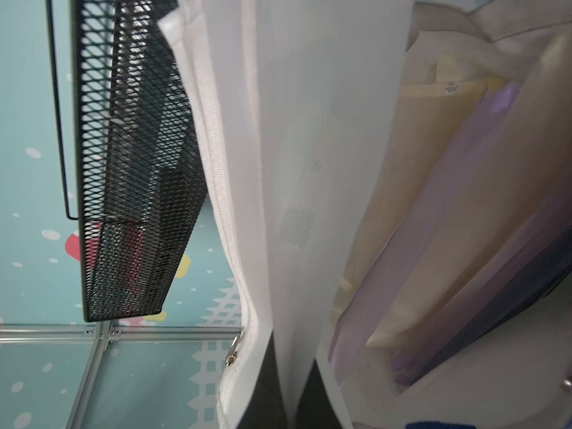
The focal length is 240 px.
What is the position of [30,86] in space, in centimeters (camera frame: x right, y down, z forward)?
(-30.6, -14.3, 29.2)

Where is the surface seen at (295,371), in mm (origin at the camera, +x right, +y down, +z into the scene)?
(3, 42, 70)

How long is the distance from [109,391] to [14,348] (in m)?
0.25

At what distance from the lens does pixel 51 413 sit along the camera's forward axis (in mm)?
612

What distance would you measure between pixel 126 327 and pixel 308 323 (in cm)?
88.8

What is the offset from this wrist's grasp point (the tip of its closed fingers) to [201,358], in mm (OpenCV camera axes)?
(-290, 409, 742)

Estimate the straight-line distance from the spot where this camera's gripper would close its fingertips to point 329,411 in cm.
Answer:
3.9

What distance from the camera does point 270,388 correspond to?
65 mm

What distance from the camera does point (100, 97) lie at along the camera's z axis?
0.422 ft

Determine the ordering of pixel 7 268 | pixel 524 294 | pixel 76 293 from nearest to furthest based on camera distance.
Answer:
1. pixel 524 294
2. pixel 7 268
3. pixel 76 293

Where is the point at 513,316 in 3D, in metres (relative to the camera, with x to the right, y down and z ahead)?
(0.182, 0.076, 0.189)

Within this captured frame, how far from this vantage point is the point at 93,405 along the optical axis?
0.65 m

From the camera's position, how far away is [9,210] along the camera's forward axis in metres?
0.41

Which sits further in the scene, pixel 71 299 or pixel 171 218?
pixel 71 299

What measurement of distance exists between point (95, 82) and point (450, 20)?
217mm

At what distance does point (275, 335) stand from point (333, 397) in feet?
0.09

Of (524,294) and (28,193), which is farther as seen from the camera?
(28,193)

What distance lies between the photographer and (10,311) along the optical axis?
618mm

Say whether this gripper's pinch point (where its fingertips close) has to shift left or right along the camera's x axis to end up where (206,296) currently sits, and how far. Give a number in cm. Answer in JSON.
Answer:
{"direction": "left", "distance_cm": 23.7}

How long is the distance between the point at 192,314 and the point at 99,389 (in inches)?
10.78

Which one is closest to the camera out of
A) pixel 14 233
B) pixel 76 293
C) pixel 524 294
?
pixel 524 294

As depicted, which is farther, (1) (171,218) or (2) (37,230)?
(2) (37,230)

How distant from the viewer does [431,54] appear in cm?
19.7

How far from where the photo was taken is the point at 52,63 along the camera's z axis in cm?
27.6

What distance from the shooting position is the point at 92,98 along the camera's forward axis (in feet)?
0.41

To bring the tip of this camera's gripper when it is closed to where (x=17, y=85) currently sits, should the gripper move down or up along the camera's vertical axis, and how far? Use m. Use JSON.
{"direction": "up", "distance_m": 0.191}

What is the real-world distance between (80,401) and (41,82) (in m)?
0.71
